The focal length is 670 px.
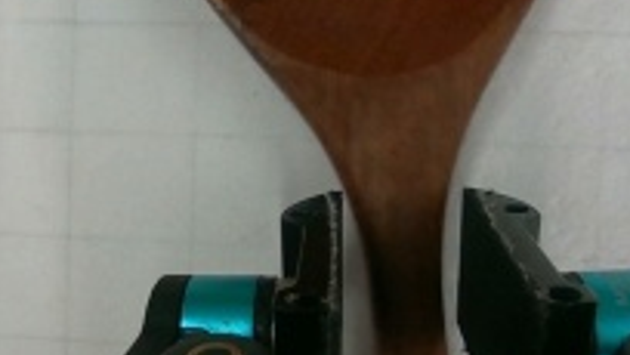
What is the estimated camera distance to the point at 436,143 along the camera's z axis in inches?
3.62

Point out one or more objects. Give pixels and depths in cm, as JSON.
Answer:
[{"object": "spoon", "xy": [406, 41], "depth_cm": 9.1}]

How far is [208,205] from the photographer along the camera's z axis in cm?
12.4

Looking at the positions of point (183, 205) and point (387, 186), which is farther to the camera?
point (183, 205)

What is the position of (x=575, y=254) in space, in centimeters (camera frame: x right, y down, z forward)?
(4.6, 1.4, 11.6)

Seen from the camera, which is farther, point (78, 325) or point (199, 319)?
point (78, 325)

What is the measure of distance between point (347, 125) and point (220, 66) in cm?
4.1

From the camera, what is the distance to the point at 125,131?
0.126m

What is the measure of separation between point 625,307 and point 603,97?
5.7 cm

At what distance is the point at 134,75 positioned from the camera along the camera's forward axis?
0.126 m

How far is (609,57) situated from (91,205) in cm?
9.7

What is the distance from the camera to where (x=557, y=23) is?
119mm

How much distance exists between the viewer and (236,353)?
65 millimetres

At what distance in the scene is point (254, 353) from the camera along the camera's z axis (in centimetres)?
6.5

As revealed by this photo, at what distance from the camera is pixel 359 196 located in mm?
93

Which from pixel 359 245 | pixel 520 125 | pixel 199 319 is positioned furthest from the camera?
pixel 520 125

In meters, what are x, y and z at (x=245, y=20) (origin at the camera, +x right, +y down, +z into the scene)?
(-0.010, -0.022, 0.097)
